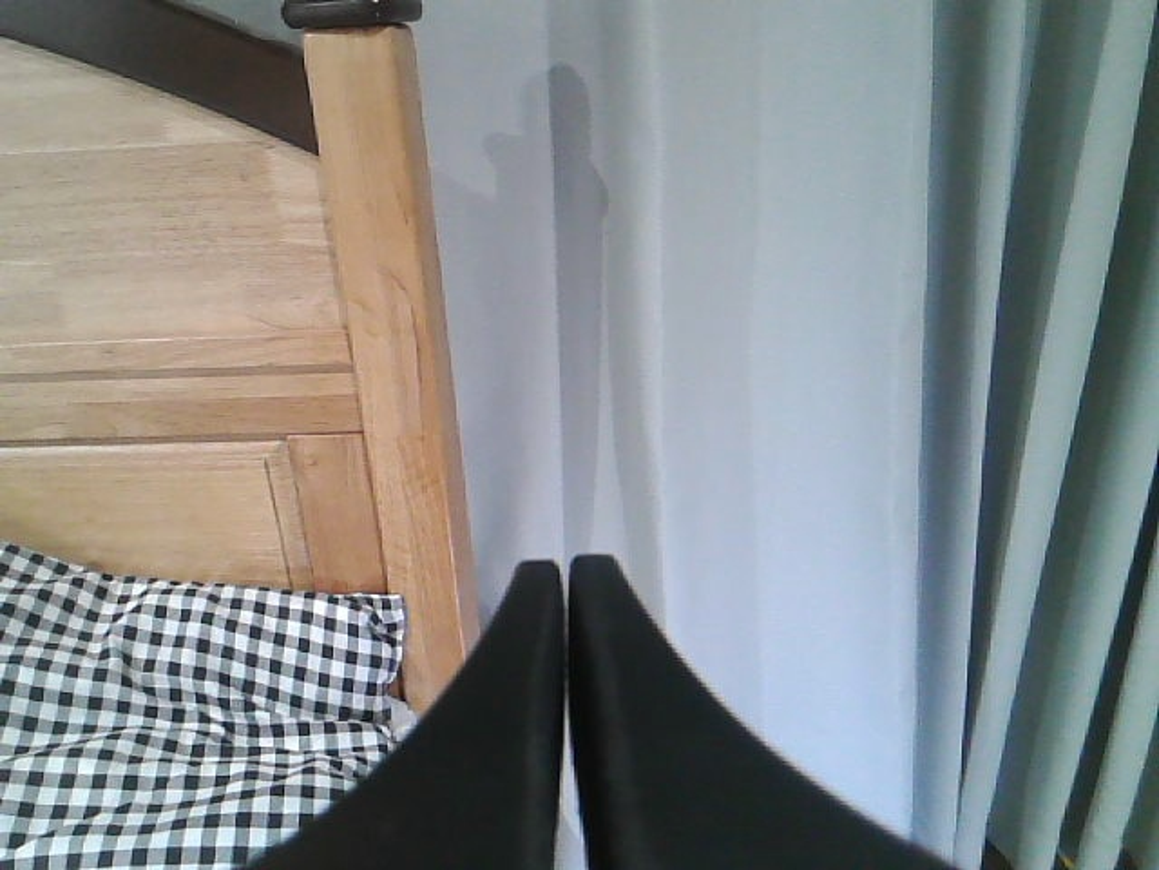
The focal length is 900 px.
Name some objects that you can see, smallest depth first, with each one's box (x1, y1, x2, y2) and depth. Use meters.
1. black and white checkered pillow: [0, 542, 409, 868], 0.654 m
2. wooden bed headboard: [0, 0, 478, 709], 0.674 m
3. light gray curtain: [417, 0, 933, 836], 0.697 m
4. light gray curtain: [916, 0, 1159, 870], 0.968 m

